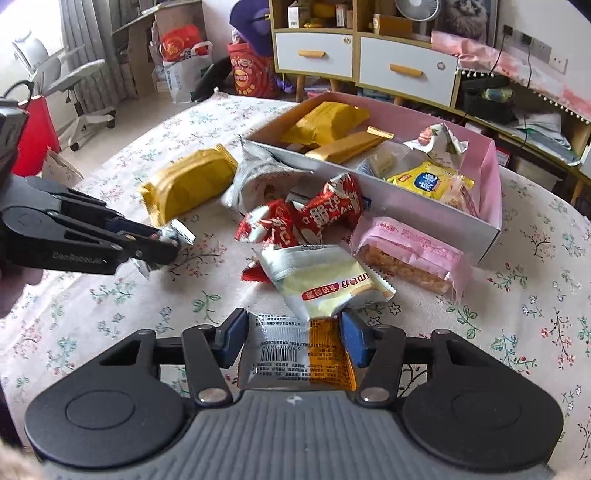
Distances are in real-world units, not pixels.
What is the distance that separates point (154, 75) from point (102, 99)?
549 millimetres

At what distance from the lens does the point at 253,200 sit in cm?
22.1

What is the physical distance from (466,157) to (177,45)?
1629 millimetres

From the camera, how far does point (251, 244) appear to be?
230mm

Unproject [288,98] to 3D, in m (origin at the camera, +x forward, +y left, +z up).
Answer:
(1.234, 0.021, 0.770)

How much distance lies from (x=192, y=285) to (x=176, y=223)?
2.25 inches

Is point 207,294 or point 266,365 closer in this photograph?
point 266,365

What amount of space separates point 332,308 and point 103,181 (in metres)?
0.39

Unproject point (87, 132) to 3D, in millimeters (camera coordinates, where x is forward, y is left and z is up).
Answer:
(1420, 1464, 844)

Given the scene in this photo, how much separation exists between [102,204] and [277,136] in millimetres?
202

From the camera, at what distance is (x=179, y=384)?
153mm

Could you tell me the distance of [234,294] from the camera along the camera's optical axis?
0.656 feet

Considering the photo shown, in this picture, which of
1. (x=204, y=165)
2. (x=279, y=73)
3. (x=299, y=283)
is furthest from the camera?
(x=279, y=73)

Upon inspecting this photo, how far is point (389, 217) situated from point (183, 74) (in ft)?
5.39

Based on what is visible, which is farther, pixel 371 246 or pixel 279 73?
pixel 279 73

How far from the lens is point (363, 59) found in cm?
81.7

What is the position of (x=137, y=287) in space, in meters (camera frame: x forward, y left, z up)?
(0.208, 0.133, -0.031)

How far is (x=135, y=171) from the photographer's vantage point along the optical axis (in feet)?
1.11

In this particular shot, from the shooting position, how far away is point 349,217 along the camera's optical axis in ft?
0.72

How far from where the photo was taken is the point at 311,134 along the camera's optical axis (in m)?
0.29

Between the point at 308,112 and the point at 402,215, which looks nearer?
the point at 402,215

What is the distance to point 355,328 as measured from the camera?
4.09 inches

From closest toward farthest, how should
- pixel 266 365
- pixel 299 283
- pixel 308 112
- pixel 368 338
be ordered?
pixel 368 338
pixel 266 365
pixel 299 283
pixel 308 112
